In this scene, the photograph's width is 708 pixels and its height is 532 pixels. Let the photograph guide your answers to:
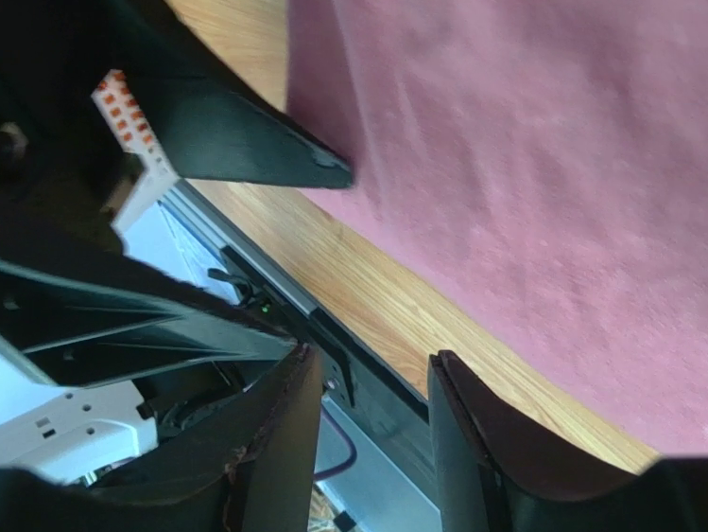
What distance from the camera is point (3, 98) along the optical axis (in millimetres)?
182

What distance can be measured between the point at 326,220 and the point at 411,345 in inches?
3.62

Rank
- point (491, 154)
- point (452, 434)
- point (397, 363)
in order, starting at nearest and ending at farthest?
point (452, 434) → point (491, 154) → point (397, 363)

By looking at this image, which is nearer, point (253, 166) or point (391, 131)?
point (391, 131)

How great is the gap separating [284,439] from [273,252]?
0.412 m

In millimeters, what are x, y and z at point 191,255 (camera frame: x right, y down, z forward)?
(-202, -13, 769)

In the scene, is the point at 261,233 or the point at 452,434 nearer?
the point at 452,434

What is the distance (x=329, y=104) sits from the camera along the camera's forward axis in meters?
0.227

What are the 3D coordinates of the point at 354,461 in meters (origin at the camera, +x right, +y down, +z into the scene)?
(0.002, 0.208, 0.646)

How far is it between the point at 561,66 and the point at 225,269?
20.04 inches

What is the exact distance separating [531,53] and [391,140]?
64 mm

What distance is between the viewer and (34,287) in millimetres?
181

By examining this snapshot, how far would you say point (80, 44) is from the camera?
7.97 inches

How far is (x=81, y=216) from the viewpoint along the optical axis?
0.209 meters

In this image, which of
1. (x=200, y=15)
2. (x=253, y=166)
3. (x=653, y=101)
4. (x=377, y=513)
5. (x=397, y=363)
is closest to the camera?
(x=653, y=101)

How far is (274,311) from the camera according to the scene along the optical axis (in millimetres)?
534

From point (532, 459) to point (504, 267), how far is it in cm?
12.6

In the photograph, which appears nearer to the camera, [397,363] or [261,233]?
[397,363]

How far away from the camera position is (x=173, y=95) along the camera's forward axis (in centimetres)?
21.8

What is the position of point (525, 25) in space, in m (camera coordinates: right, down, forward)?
(0.043, -0.061, 0.154)

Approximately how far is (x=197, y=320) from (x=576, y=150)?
115 mm

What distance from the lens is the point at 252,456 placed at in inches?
3.14

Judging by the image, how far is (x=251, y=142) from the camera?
227mm
